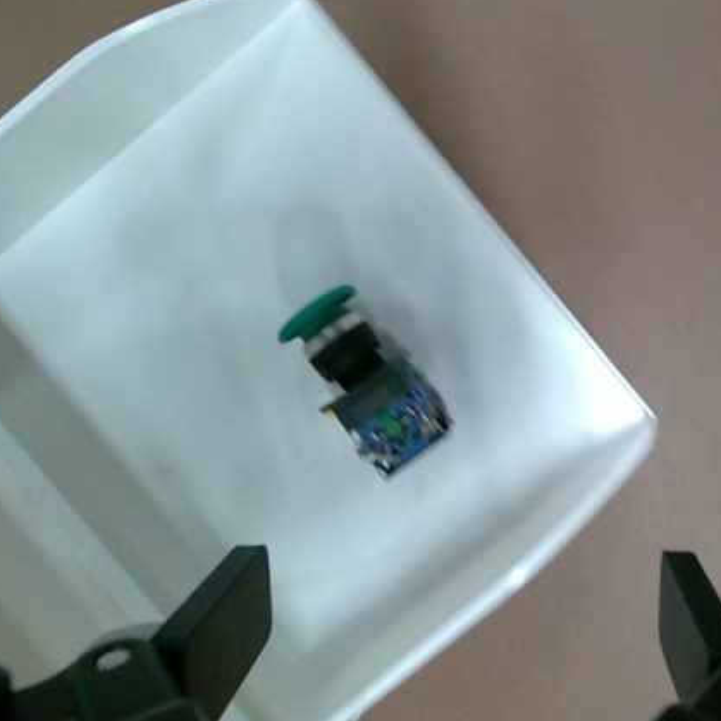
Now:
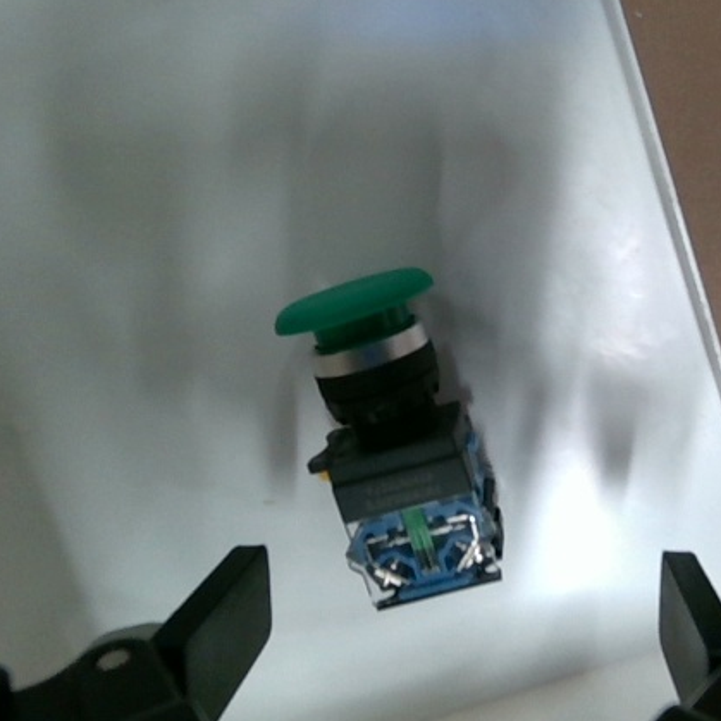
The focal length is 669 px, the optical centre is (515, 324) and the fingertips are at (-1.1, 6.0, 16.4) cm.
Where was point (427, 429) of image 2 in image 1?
[374, 365]
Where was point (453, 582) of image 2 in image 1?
[421, 448]
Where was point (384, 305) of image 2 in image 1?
[332, 308]
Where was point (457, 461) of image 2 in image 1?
[396, 376]
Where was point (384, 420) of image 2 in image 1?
[349, 367]
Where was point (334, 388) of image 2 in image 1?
[318, 360]
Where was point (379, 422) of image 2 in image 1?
[347, 369]
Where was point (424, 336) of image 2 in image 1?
[360, 318]
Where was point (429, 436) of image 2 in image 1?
[376, 368]
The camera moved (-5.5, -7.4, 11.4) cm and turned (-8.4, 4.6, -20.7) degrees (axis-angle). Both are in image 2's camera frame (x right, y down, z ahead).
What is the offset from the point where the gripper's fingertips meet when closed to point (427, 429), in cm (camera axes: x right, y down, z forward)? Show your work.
In image 1: (374, 365)
Lens distortion: small
With the camera's turn undone = (374, 365) rotated by (8.4, -4.6, 20.7) degrees = (329, 205)
Shift in y = 205 - 429 = -224 px
Pixels from centre = 205 - 324 = -119 px
Depth = (focal length * move down - pixels from centre * move ahead) / shift = (669 * (-7.4) - (-119) * 11.4) / (-224) = (-4950.6 - (-1356.6)) / (-224) = -3594 / (-224) = 16.0 cm
Right of the camera = (x - centre x) * depth / focal length = (427 - 515) * 16.0 / 669 = -2.1 cm
Down from the camera = (y - centre y) * depth / focal length = (429 - 324) * 16.0 / 669 = 2.5 cm
From the fingertips = (right, down, depth) - fingertips = (-2.1, 2.5, 16.0) - (-1.1, 6.0, 16.4) = (-1.0, -3.5, -0.4) cm
Between the fingers? no
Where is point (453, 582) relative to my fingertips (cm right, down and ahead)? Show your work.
In image 1: (421, 448)
Lens distortion: small
With the camera's turn undone = (421, 448) rotated by (8.4, -4.6, 20.7) degrees = (347, 301)
Shift in y = 301 - 582 = -281 px
Pixels from centre = 301 - 324 = -23 px
Depth = (focal length * move down - pixels from centre * move ahead) / shift = (669 * (-7.4) - (-23) * 11.4) / (-281) = (-4950.6 - (-262.2)) / (-281) = -4688.4 / (-281) = 16.7 cm
Right of the camera = (x - centre x) * depth / focal length = (453 - 515) * 16.7 / 669 = -1.5 cm
Down from the camera = (y - centre y) * depth / focal length = (582 - 324) * 16.7 / 669 = 6.4 cm
From the fingertips = (right, down, depth) - fingertips = (-1.5, 6.4, 16.7) - (-1.1, 6.0, 16.4) = (-0.4, 0.4, 0.3) cm
Between the fingers? yes
